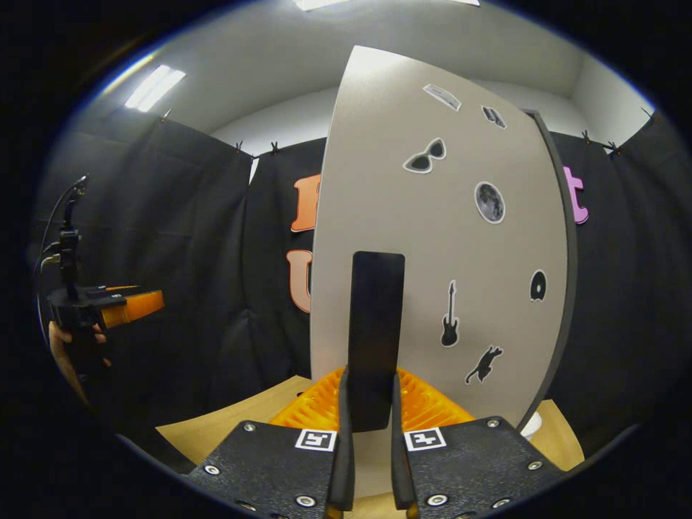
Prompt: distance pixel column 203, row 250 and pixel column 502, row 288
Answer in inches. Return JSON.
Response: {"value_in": 36.0}

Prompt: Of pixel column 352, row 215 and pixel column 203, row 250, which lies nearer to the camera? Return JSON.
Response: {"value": "pixel column 352, row 215"}

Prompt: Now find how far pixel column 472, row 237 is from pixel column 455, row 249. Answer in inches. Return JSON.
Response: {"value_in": 0.7}

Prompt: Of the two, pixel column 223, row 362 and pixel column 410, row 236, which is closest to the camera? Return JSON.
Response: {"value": "pixel column 410, row 236"}

